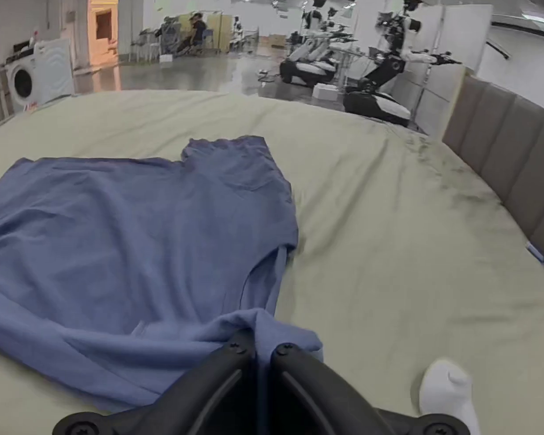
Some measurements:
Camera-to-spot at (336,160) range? 55.4 centimetres
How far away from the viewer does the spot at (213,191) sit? 38.8 centimetres
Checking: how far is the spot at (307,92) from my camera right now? 332.6 centimetres
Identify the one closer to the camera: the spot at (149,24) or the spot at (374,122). the spot at (374,122)
